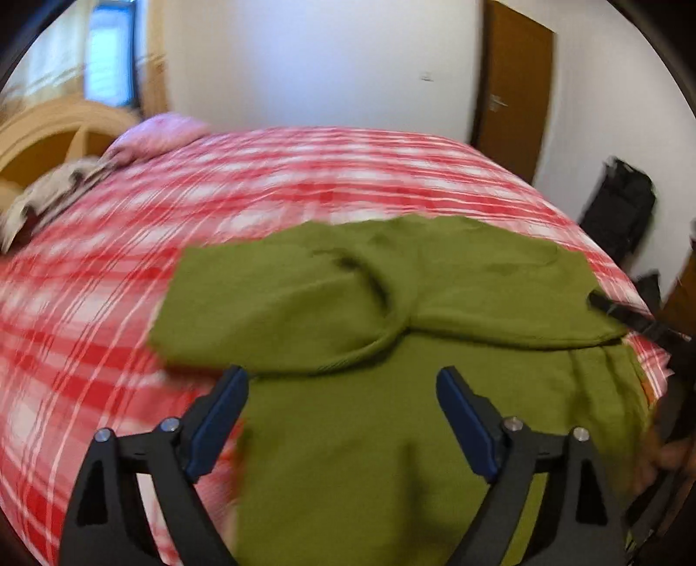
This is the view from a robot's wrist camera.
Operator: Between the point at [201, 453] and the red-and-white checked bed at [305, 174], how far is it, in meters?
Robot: It's about 0.512 m.
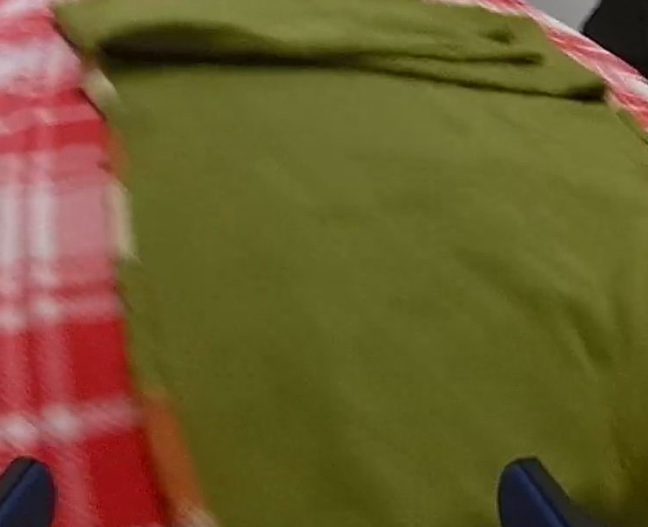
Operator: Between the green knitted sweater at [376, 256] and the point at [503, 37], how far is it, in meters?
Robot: It's about 0.344 m.
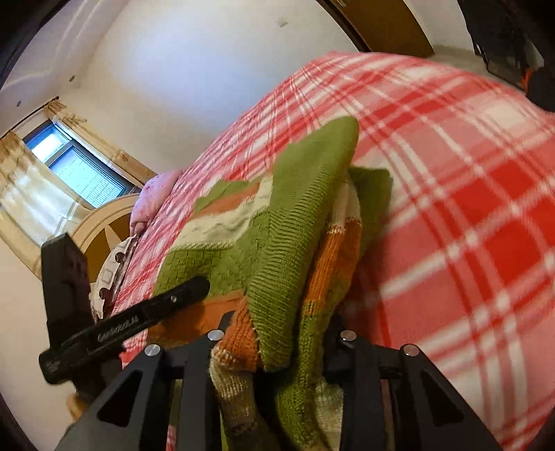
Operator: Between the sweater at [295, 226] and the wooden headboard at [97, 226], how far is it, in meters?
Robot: It's about 1.880 m.
